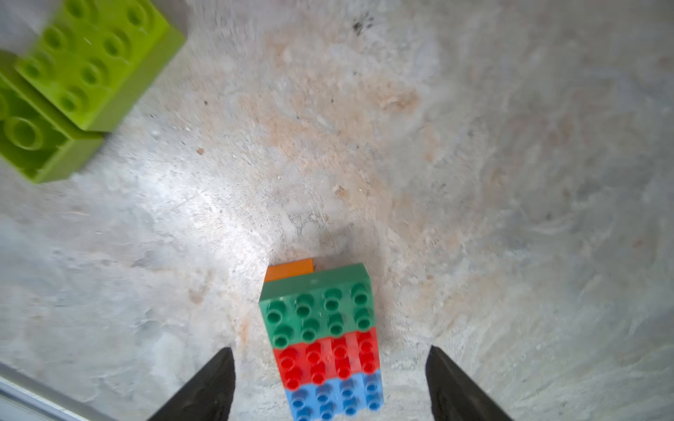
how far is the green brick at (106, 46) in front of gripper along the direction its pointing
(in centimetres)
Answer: about 7.0 cm
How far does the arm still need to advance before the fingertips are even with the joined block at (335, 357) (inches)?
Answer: about 1.2 in
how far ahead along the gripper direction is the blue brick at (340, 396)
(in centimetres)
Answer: about 2.9 cm
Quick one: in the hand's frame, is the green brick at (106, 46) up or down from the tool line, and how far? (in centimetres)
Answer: up: 10.7 cm
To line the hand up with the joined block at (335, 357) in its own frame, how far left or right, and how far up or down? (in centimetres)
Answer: right: 0.4 cm, then down: 4.5 cm
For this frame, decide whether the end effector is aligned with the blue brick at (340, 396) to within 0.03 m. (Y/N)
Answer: N
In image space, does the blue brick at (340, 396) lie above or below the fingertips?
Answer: below
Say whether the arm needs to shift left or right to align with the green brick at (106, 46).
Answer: left
